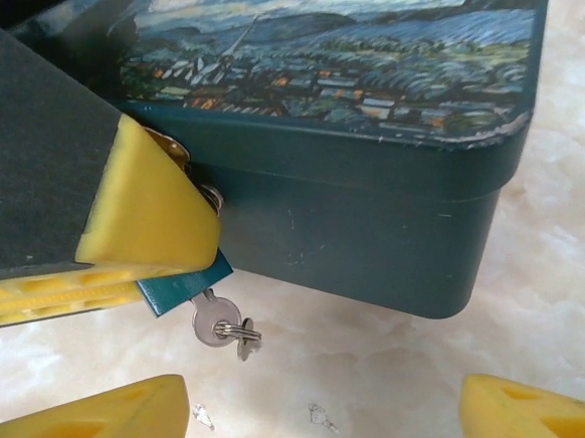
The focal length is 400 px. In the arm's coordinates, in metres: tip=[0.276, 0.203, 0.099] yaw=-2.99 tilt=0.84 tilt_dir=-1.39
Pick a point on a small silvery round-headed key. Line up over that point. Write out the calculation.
Small silvery round-headed key: at (214, 321)
Spot straight below the gripper: (329, 401)
Gap right in the image ≈ -0.031 m
Gap up in the image ≈ 0.019 m
Image right, in the arm's axes = (cos(yaw), sin(yaw)) = (cos(-2.99), sin(-2.99)) = (-0.989, -0.151)
Image up, in the arm's axes = (-sin(yaw), cos(yaw)) = (0.151, -0.989)
Move = gap right × image right + gap up × image up = -0.031 × (-0.989, -0.151) + 0.019 × (0.151, -0.989) = (0.034, -0.014) m
Goal = tip + move = (0.276, 0.203) + (0.034, -0.014) = (0.310, 0.189) m
Length of the move = √(0.034² + (-0.014)²) = 0.037 m
Lined up to begin with (within 0.02 m)? 0.037 ≥ 0.02, so no
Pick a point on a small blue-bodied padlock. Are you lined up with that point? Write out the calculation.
Small blue-bodied padlock: at (177, 292)
Spot straight below the gripper: (329, 401)
Gap right in the image ≈ -0.039 m
Gap up in the image ≈ 0.025 m
Image right, in the arm's axes = (cos(yaw), sin(yaw)) = (cos(-2.99), sin(-2.99)) = (-0.989, -0.151)
Image up, in the arm's axes = (-sin(yaw), cos(yaw)) = (0.151, -0.989)
Move = gap right × image right + gap up × image up = -0.039 × (-0.989, -0.151) + 0.025 × (0.151, -0.989) = (0.042, -0.019) m
Goal = tip + move = (0.276, 0.203) + (0.042, -0.019) = (0.318, 0.184) m
Length of the move = √(0.042² + (-0.019)²) = 0.046 m
Lined up (within 0.02 m)? 0.046 ≥ 0.02, so no
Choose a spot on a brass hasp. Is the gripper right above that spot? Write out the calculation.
Brass hasp: at (171, 151)
Spot straight below the gripper: (329, 401)
Gap right in the image ≈ -0.039 m
Gap up in the image ≈ 0.058 m
Image right, in the arm's axes = (cos(yaw), sin(yaw)) = (cos(-2.99), sin(-2.99)) = (-0.989, -0.151)
Image up, in the arm's axes = (-sin(yaw), cos(yaw)) = (0.151, -0.989)
Move = gap right × image right + gap up × image up = -0.039 × (-0.989, -0.151) + 0.058 × (0.151, -0.989) = (0.047, -0.051) m
Goal = tip + move = (0.276, 0.203) + (0.047, -0.051) = (0.323, 0.152) m
Length of the move = √(0.047² + (-0.051)²) = 0.069 m
Lined up (within 0.02 m)? 0.069 ≥ 0.02, so no
